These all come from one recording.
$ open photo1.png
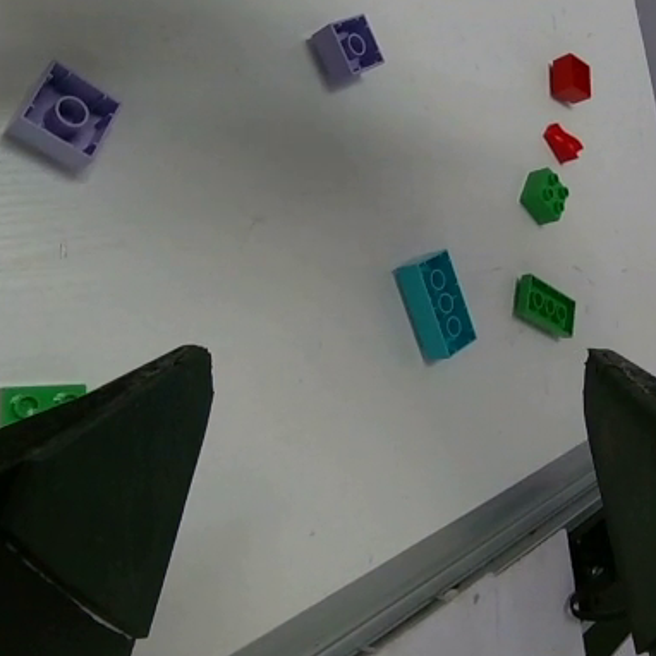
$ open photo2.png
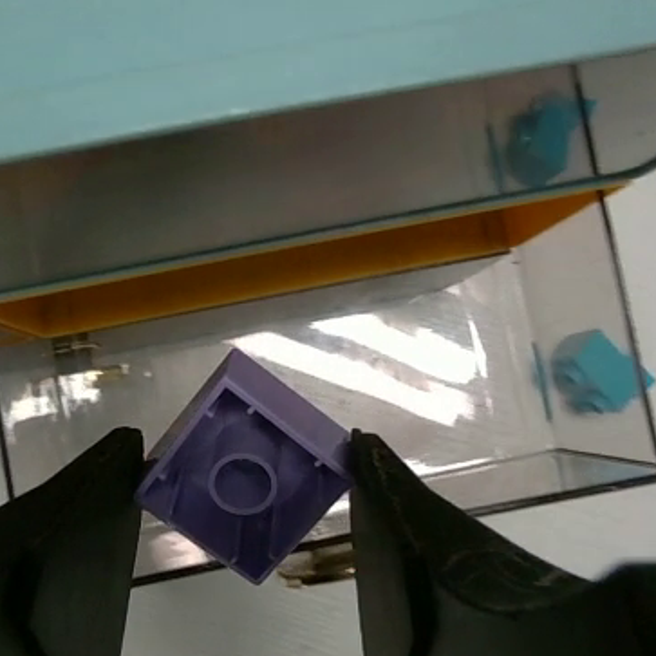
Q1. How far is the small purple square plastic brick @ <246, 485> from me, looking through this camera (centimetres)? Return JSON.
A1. {"value_cm": 13.5}

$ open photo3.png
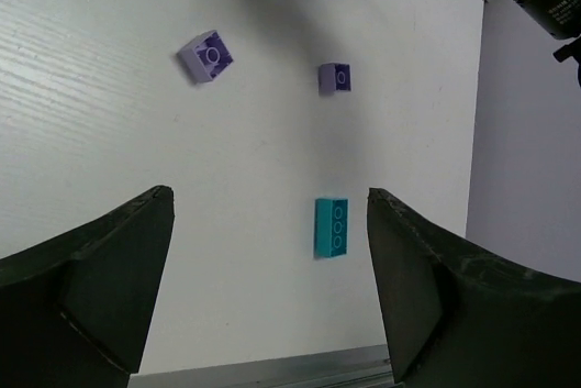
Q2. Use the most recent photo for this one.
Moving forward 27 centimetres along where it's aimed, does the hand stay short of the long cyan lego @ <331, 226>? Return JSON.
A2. {"value": false}

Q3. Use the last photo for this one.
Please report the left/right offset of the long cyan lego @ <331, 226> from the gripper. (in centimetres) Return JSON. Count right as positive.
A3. {"right_cm": 5.6}

